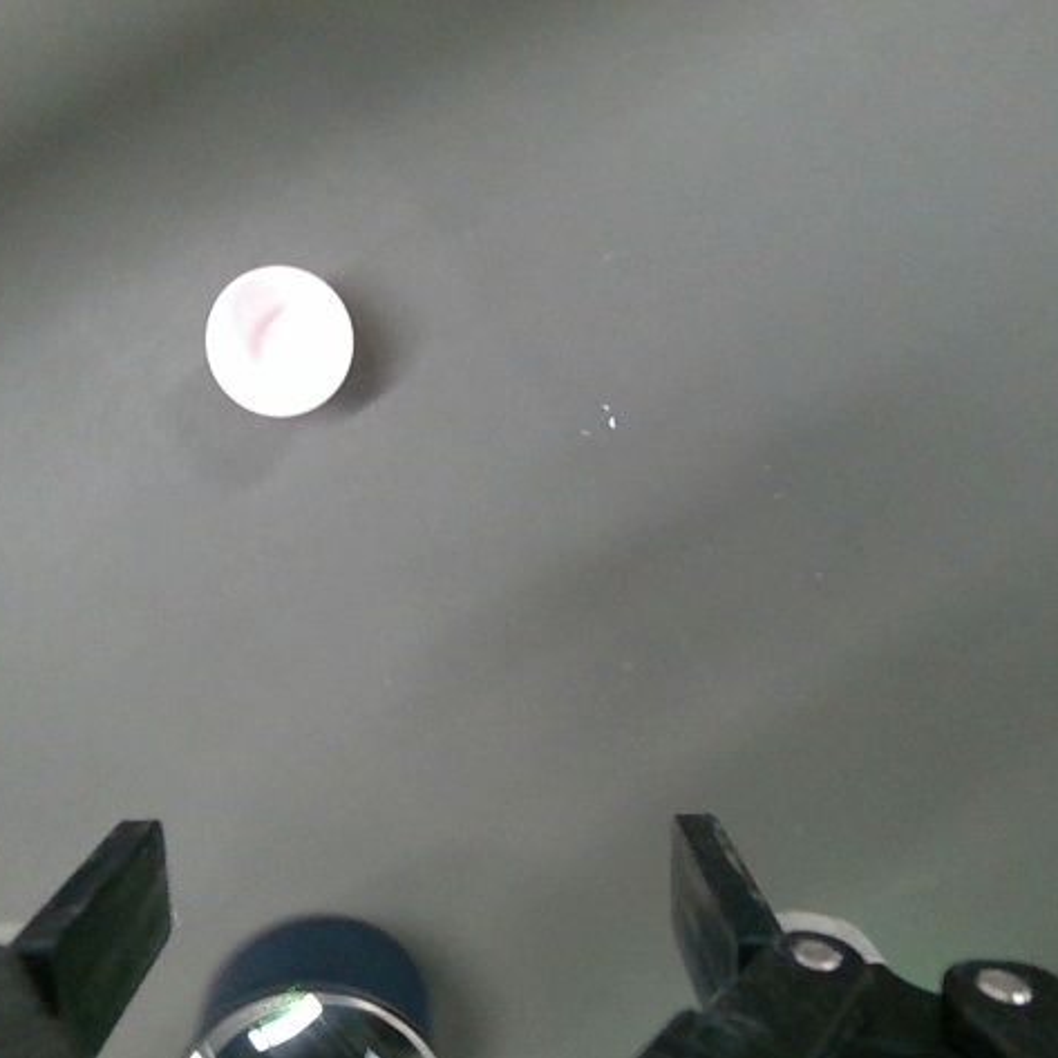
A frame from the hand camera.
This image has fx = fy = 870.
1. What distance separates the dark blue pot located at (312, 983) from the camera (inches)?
21.3 in.
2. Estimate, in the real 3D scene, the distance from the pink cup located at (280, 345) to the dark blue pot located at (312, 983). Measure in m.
0.399 m.
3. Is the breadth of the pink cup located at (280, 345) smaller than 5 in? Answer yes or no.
Yes.
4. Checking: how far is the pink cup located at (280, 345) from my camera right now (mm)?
535 mm.
